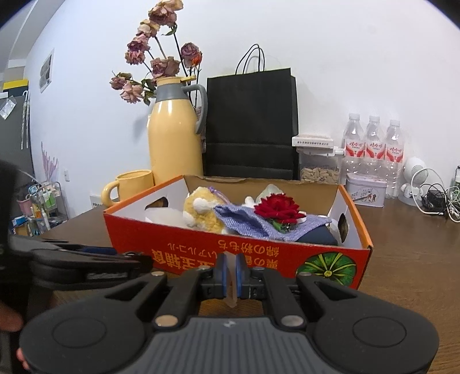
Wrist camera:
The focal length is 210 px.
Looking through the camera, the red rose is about 24.3 cm away.
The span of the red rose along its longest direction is 5.6 cm.
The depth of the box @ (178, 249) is 22.9 cm.
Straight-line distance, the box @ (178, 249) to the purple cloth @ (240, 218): 7.7 cm.
